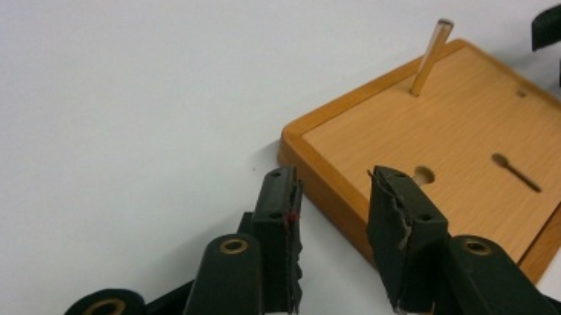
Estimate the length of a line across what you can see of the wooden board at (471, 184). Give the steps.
True size ≈ 12.1 cm
Opposite edges: (338, 98), (560, 243)
Size in the image = √((560 - 338)² + (243 - 98)²) = 265 px
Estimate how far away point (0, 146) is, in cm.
14.8
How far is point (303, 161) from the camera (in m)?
0.146
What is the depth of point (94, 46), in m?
0.195
